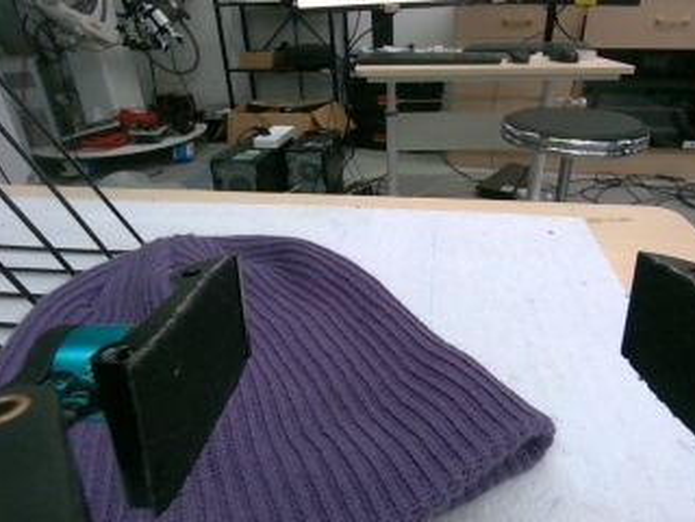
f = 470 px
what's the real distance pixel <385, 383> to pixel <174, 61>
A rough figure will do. 3600 mm
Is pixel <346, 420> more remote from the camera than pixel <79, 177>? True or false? false
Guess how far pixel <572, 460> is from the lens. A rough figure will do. 186 mm
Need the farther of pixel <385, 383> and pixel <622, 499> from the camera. pixel <385, 383>
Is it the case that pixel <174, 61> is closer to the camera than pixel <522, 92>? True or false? false
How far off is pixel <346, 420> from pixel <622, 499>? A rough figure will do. 112 mm
